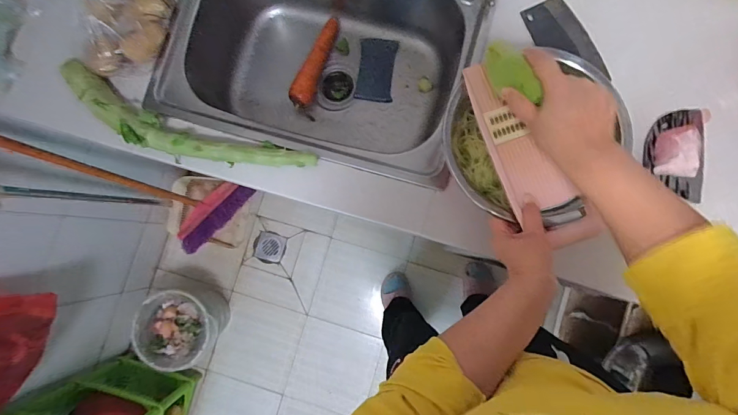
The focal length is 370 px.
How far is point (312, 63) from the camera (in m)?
0.827
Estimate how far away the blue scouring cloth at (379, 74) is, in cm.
85.8
